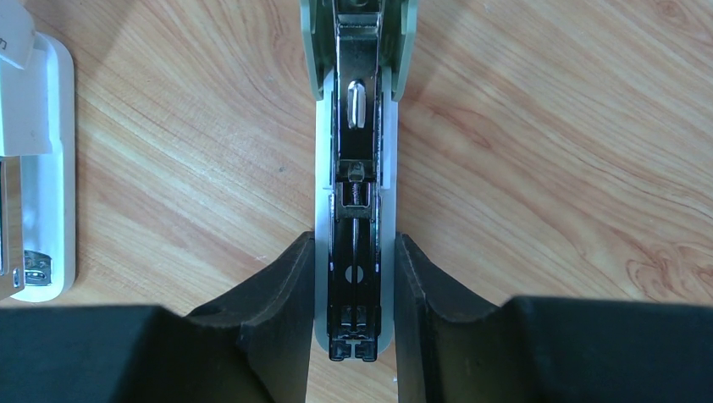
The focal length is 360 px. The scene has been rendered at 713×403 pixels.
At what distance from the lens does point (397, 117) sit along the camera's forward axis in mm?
143

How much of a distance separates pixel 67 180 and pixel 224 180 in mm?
61

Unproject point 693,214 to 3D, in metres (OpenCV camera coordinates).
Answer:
(0.140, 0.005, 0.150)

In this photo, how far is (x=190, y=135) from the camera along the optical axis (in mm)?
144

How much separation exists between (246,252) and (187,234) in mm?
26

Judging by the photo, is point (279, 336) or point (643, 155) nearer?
point (279, 336)

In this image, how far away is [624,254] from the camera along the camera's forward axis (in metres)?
0.154

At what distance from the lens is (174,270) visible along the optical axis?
155 mm

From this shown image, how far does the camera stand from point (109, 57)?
0.452ft

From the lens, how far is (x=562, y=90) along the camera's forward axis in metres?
0.141

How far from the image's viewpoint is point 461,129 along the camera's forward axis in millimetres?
144

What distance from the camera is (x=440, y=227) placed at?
151 millimetres

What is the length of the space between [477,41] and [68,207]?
17.3cm

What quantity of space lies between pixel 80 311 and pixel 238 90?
12.1 centimetres

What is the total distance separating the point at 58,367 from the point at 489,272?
0.150 m

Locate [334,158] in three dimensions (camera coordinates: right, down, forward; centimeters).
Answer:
(-0.8, -1.5, 12.5)

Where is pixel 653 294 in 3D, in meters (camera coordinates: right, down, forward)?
(0.129, 0.040, 0.157)

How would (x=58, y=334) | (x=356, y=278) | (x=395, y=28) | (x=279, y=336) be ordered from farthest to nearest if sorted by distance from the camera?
1. (x=356, y=278)
2. (x=395, y=28)
3. (x=279, y=336)
4. (x=58, y=334)

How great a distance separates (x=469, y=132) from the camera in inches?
5.66

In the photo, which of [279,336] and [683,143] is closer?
[279,336]

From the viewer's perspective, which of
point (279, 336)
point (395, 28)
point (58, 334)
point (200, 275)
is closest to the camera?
point (58, 334)

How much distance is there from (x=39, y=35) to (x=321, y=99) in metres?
0.103

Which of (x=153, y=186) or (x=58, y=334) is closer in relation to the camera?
(x=58, y=334)
